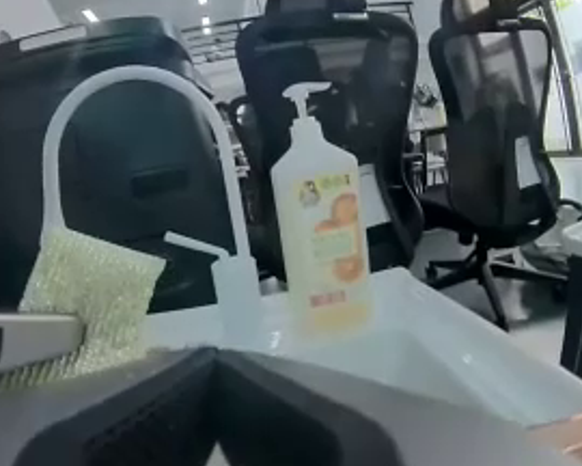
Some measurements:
depth check: pixel (x=527, y=199) vs the scrubber at (x=91, y=288), which is farther Pixel (x=527, y=199).
Estimate the distance from the camera to pixel (x=91, y=259). 7.8 inches.
What depth would a depth sensor at the camera report for pixel (x=240, y=288)? 15.6 inches.
How far apart, point to point, are pixel (x=470, y=344) and the scrubber at (x=91, y=288)? 13.9 inches.
From where this photo was taken, how far away is pixel (x=470, y=344)? 12.7 inches.
